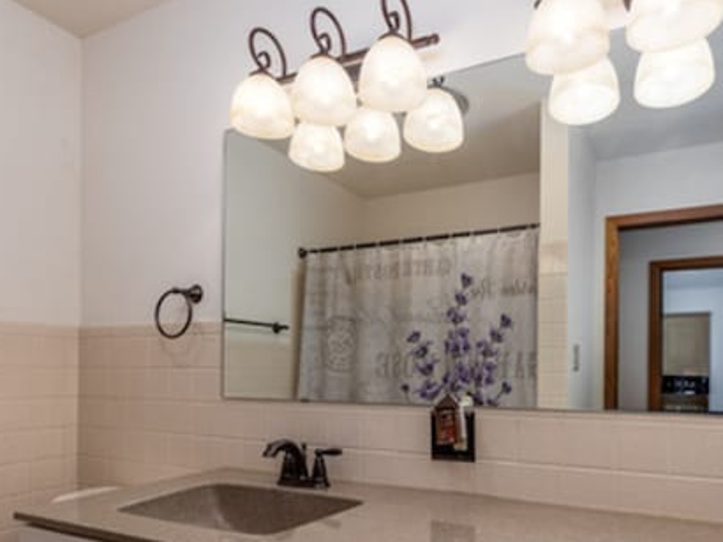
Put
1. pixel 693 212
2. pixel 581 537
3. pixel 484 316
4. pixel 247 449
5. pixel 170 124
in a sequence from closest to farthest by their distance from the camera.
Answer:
pixel 581 537 < pixel 693 212 < pixel 484 316 < pixel 247 449 < pixel 170 124

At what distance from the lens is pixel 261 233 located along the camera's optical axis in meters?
1.84

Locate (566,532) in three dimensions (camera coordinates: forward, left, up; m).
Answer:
(1.01, -0.40, -0.50)

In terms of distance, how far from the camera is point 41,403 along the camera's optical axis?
6.83ft

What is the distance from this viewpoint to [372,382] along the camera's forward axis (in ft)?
5.11

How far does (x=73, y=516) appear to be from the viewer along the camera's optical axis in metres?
1.25

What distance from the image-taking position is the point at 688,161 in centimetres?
119

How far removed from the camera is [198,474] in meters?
1.72

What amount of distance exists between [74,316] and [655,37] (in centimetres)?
209

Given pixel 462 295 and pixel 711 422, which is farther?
pixel 462 295

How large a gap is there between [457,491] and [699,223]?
2.77 feet

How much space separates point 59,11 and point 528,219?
6.04 ft

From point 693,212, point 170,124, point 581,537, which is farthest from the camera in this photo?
point 170,124

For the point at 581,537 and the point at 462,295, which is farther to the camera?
the point at 462,295

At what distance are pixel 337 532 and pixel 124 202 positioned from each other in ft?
5.05

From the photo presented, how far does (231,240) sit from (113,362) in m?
0.66

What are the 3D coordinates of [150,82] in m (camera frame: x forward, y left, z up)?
(2.14, 0.73, 0.66)

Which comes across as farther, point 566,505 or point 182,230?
point 182,230

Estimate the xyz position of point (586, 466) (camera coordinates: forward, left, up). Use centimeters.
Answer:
(120, -51, -44)

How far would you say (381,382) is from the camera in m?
1.54

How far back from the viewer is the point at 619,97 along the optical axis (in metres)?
1.25

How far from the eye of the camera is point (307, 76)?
1493mm

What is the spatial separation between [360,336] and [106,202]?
3.85 feet
